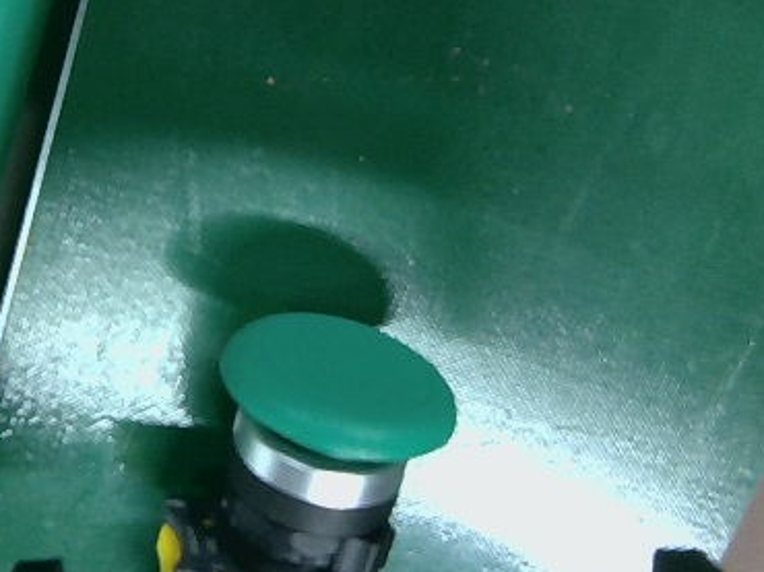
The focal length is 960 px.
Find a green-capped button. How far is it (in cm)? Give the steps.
Position in the image: (329, 383)
Opposite edges: (236, 336), (445, 440)
Size in pixels = sqrt((445 - 236)^2 + (440 - 336)^2) = 233 px
Actual size: about 3.8 cm
Depth = focal length * actual size / size in pixels = 960 * 3.8 / 233 = 15.7 cm
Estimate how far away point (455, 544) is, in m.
0.186
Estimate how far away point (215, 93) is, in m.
0.154
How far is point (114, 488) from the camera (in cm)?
17.2
